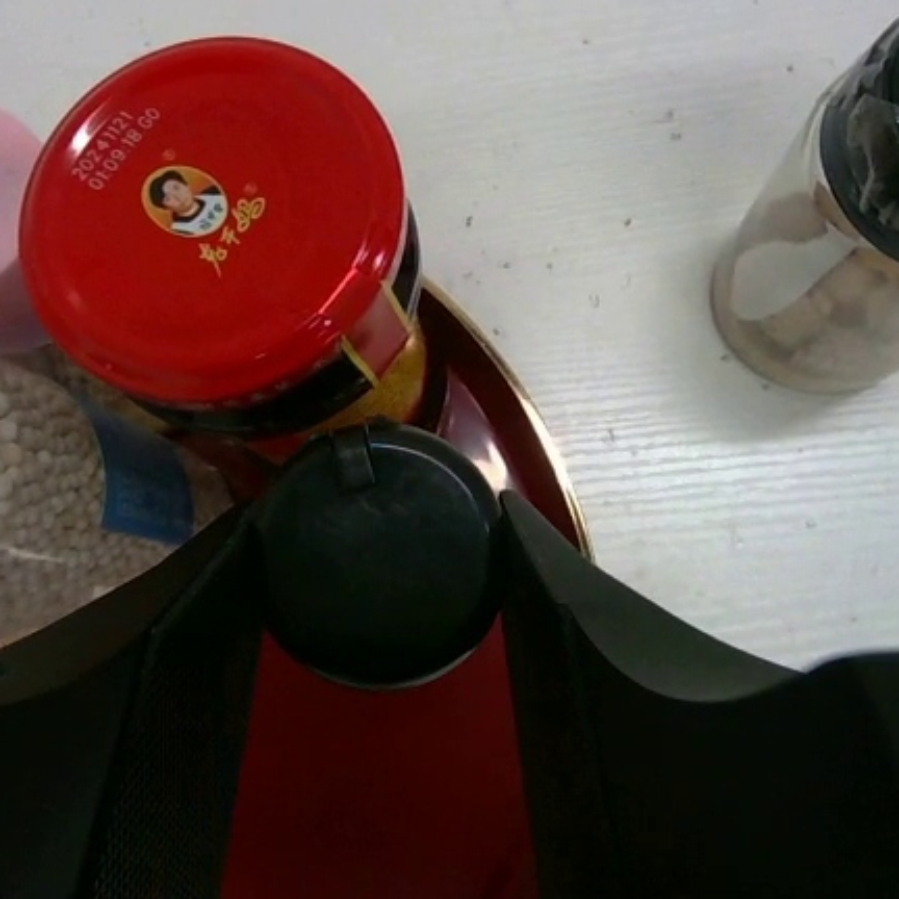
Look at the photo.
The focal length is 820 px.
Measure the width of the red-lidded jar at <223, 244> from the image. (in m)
Approximately 0.063m
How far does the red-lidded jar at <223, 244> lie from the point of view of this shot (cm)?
Approximately 13.2cm
